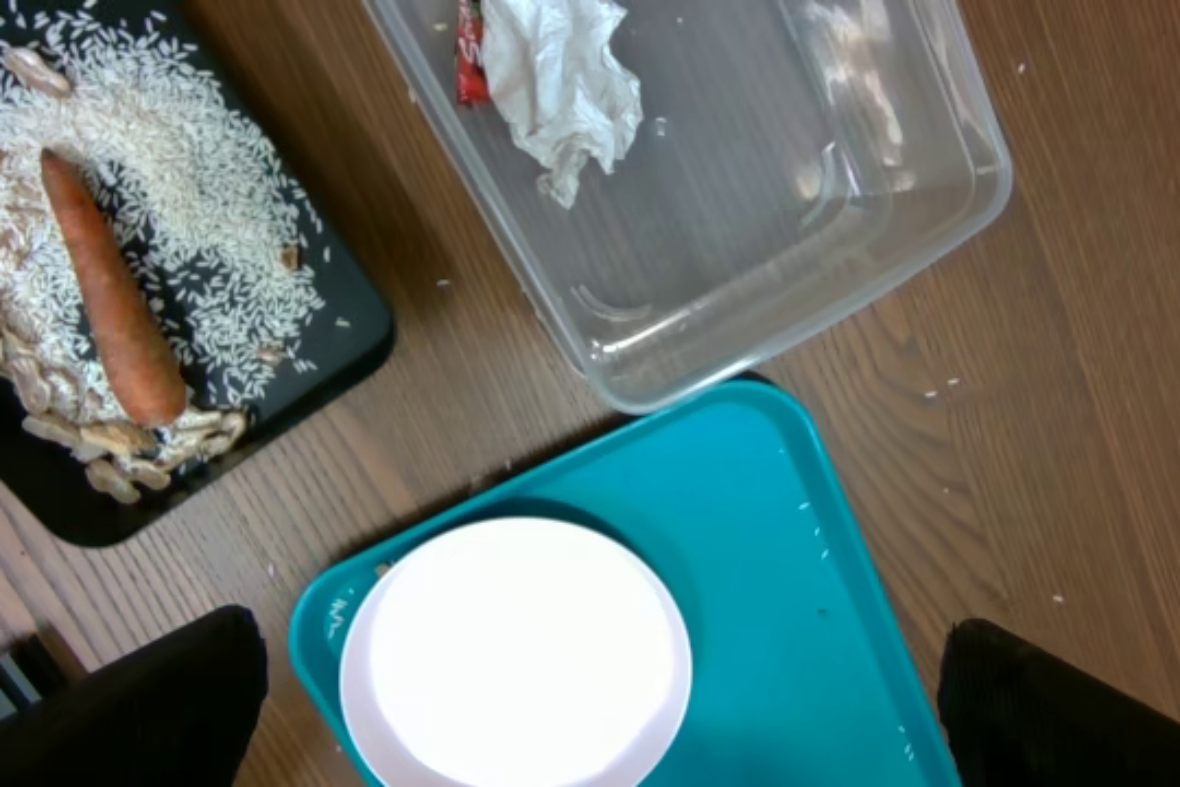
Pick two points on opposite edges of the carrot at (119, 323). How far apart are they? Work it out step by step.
Actual span ~ 12.3 cm
Opposite edges: (42, 169), (169, 423)
Span in the image = sqrt((169 - 42)**2 + (423 - 169)**2) = 284 px
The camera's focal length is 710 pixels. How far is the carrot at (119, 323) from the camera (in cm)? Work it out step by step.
Depth = focal length * actual span / span in the image = 710 * 12.3 / 284 = 30.8 cm
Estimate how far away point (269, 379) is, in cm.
34.3
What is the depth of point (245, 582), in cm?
36.7
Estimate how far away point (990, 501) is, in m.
0.420
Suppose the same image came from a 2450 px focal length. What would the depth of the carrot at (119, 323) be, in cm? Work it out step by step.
Depth = focal length * actual span / span in the image = 2450 * 12.3 / 284 = 106.1 cm
